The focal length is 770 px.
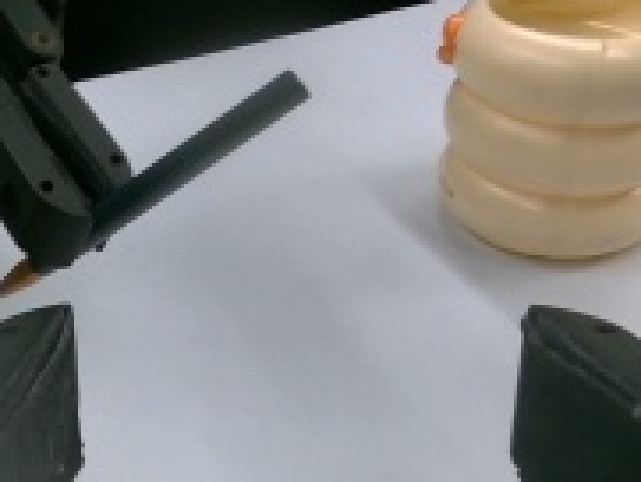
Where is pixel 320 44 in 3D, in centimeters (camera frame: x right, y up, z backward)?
(-0.2, 14.1, -57.6)

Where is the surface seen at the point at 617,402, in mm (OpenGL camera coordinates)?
(29, -16, -79)

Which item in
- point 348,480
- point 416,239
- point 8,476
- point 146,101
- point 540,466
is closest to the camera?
point 8,476

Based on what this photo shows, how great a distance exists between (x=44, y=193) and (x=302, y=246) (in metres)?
0.214

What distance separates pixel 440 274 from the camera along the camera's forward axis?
0.347 metres

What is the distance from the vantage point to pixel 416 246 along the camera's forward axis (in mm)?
366

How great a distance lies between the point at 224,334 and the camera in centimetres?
31.8

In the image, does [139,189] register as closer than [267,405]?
Yes

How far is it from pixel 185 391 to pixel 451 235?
0.151 meters

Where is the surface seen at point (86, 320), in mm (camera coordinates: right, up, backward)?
(-103, -35, -327)

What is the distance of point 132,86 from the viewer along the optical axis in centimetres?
53.0

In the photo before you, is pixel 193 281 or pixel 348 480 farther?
pixel 193 281

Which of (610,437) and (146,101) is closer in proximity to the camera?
(610,437)

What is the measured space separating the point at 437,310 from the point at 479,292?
2.2cm

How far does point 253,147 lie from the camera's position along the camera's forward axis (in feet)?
1.482

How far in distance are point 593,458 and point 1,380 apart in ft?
0.208

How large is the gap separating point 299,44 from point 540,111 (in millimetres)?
299

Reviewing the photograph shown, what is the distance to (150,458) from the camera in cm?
26.4

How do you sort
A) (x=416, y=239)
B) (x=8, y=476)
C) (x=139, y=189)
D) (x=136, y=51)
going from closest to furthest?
1. (x=8, y=476)
2. (x=139, y=189)
3. (x=416, y=239)
4. (x=136, y=51)

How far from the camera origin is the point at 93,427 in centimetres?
27.7

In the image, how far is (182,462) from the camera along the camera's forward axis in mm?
263

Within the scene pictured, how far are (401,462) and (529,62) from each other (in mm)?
157

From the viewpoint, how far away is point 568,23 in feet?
1.207
